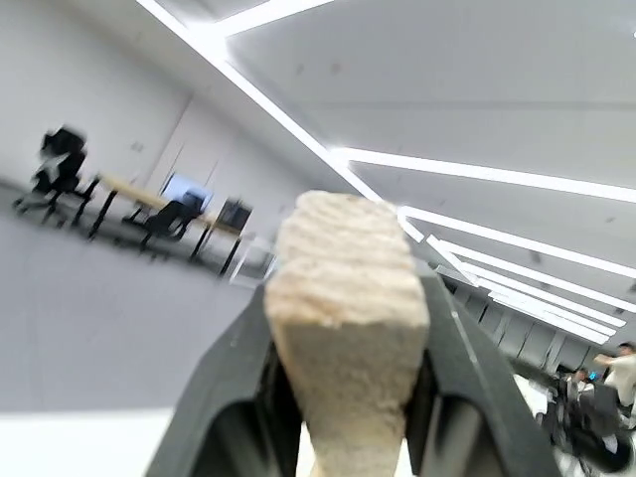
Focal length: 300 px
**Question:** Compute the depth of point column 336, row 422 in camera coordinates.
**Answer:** Roughly 0.065 meters.

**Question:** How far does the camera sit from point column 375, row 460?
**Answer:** Roughly 0.077 meters.

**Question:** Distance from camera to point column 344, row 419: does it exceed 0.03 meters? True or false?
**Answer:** True.

